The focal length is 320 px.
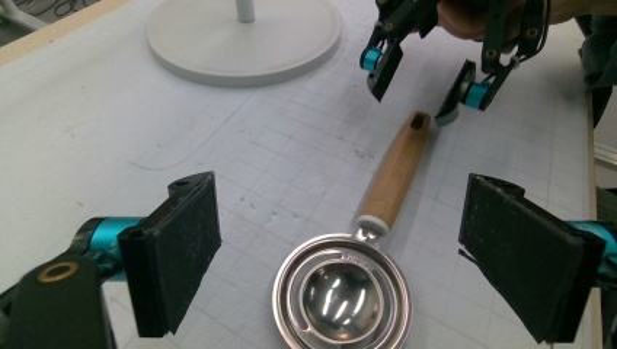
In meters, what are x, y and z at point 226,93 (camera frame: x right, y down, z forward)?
(-0.074, -0.072, 0.285)

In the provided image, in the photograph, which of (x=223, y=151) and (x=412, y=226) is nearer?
(x=412, y=226)

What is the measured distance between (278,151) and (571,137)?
24.7 centimetres

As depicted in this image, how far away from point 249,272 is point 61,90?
24.7 centimetres

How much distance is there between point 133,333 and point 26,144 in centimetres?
18.1

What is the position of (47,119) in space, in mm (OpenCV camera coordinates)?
(-216, -45, 259)

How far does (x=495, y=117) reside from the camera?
0.278 meters

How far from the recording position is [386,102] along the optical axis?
284mm

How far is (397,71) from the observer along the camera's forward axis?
1.025 ft

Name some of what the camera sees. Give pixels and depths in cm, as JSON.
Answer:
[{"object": "bowl", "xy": [342, 298], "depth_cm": 17.5}]

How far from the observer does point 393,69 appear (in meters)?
0.230

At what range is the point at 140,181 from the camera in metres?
0.225

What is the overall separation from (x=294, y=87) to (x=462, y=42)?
0.204 metres

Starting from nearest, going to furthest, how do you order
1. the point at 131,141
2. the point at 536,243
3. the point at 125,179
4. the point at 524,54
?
1. the point at 536,243
2. the point at 524,54
3. the point at 125,179
4. the point at 131,141

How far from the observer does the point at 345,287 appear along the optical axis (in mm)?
178

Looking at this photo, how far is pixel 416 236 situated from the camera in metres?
0.206

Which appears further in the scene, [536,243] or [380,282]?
[380,282]

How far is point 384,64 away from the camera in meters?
0.222
